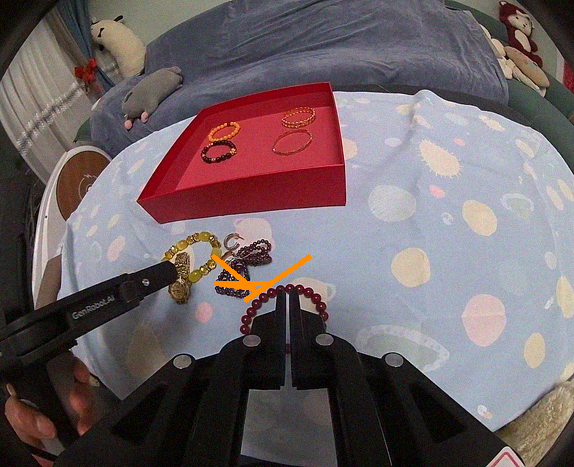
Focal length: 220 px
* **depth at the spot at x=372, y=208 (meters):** 0.198
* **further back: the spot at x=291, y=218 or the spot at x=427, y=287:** spot at x=291, y=218
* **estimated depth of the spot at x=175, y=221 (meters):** 0.255
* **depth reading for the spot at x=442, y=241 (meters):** 0.162
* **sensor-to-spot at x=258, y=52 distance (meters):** 0.859
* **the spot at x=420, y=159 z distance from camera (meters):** 0.210
